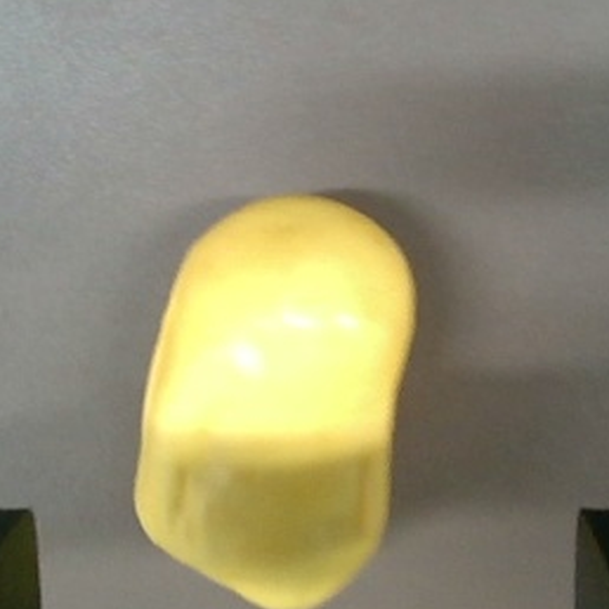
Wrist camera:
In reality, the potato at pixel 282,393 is five centimetres wide.
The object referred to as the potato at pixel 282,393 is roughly nine centimetres long.
